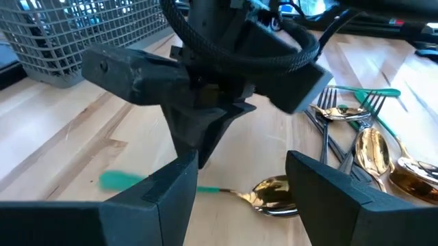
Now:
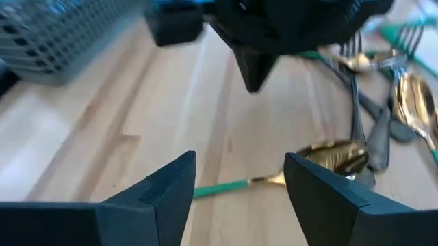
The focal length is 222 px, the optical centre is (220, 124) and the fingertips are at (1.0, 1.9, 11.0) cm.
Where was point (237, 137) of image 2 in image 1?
[216, 155]
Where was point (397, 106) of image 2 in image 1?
[359, 152]
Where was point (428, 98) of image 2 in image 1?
[384, 149]
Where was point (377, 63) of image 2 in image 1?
[346, 116]
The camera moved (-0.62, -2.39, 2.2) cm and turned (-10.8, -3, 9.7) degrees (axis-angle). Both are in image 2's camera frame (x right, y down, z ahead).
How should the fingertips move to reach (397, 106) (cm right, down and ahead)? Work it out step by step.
In image 1: (359, 152)
Lens distortion: small, but the point shifts too little to triangulate reliably
Depth by eye ≈ 20.9 cm
Right of the camera ≈ 16.9 cm
Down from the camera ≈ -1.8 cm
Offset = (right, down, depth) − fingertips = (16.9, -1.8, 20.9) − (1.0, 1.9, 11.0) = (15.9, -3.7, 9.9) cm
Would closing now pinch that exact spot? no
